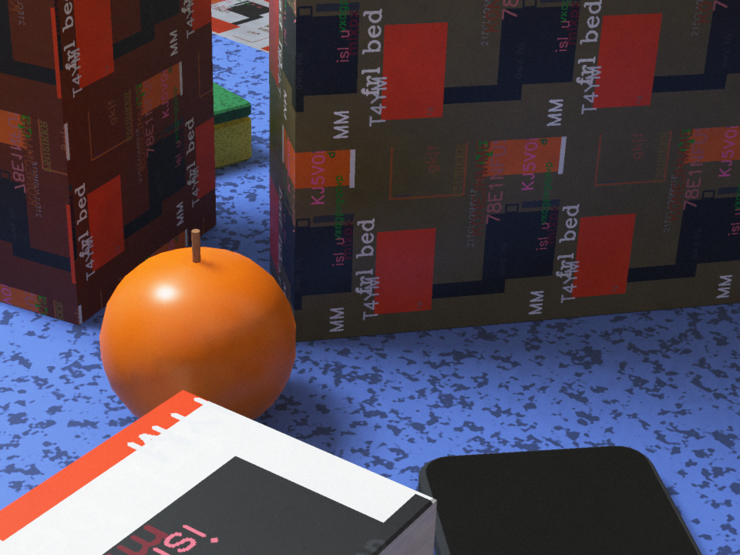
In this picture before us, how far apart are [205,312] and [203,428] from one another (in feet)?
0.14

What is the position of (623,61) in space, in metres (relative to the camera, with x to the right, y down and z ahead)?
(0.084, -0.071, 0.471)

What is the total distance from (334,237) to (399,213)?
2.3 centimetres

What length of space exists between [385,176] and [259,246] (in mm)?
102

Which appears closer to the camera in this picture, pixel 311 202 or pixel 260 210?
pixel 311 202

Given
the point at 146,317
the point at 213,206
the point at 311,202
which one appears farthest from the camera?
the point at 213,206

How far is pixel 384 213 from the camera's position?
478mm

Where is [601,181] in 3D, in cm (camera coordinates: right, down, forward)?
(8.0, -3.3, 49.1)

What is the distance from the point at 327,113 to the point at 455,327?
0.10 m

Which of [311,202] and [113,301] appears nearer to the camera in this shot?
[113,301]

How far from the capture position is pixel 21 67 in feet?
1.51

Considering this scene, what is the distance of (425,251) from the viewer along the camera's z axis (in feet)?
1.60

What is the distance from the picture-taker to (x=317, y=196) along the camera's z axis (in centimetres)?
47.0

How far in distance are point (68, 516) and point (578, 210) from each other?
222 millimetres

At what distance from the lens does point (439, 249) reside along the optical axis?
1.606 ft

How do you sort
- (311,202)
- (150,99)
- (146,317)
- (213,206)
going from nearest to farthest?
1. (146,317)
2. (311,202)
3. (150,99)
4. (213,206)

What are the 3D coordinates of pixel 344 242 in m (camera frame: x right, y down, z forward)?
(-0.008, -0.012, 0.480)

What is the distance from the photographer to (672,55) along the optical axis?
1.554 feet

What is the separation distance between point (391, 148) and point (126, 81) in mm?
97

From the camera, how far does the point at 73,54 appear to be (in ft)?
1.51

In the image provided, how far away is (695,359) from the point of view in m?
0.49

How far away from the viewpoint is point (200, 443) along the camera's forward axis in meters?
0.38
